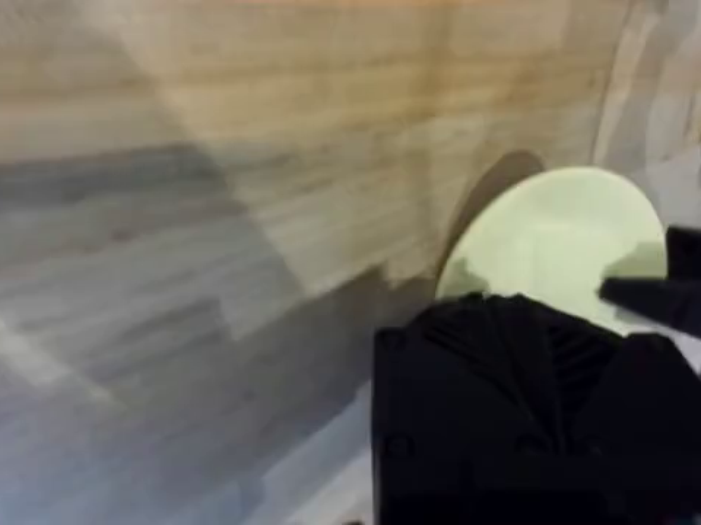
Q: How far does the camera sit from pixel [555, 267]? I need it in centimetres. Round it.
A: Somewhere near 22 centimetres.
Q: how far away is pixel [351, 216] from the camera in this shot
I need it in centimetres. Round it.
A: Approximately 15 centimetres.
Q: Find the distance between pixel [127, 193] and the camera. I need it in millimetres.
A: Roughly 104 millimetres from the viewpoint.
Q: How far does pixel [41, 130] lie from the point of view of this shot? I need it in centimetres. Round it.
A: Somewhere near 9 centimetres.
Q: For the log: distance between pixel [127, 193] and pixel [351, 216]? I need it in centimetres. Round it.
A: approx 7 centimetres
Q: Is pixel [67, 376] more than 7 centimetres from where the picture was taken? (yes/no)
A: Yes
